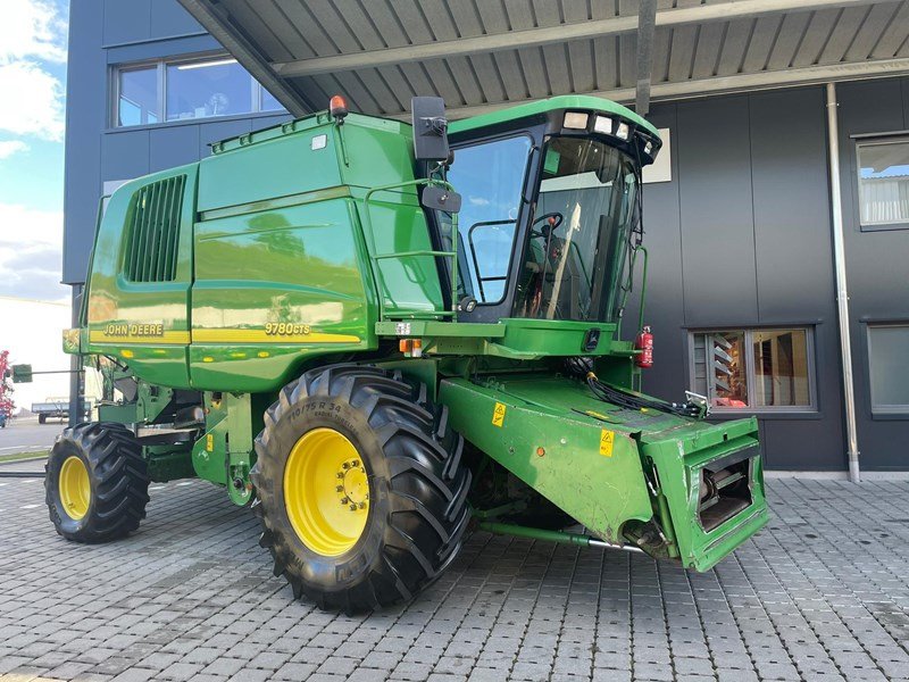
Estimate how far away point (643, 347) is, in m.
5.672
